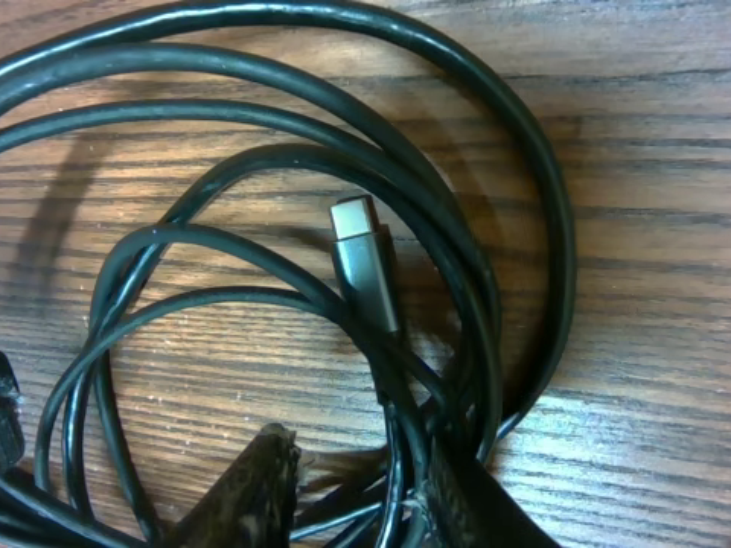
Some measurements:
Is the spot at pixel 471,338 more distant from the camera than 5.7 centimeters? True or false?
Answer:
True
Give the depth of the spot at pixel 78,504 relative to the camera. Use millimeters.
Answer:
142 millimeters
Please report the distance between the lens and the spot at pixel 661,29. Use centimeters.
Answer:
7.9 centimeters
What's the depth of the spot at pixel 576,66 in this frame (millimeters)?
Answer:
84 millimeters
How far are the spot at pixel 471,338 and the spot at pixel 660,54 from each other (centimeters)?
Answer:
5.9 centimeters
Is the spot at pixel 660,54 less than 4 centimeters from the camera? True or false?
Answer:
False
